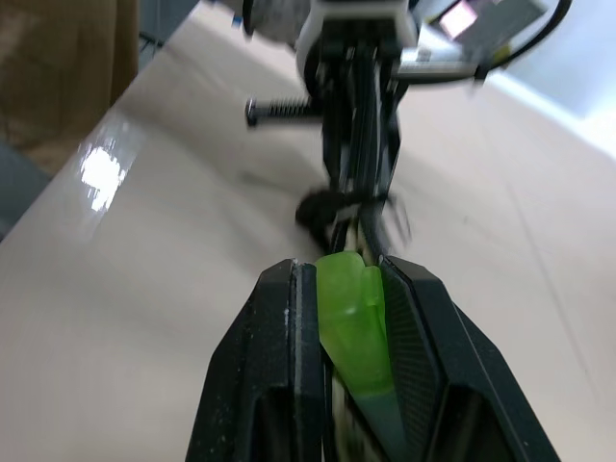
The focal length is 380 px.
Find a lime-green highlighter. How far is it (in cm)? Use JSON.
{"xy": [352, 332], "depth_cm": 8.5}
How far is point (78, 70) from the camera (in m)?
0.56
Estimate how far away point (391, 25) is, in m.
0.18
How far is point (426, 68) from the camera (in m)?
0.19
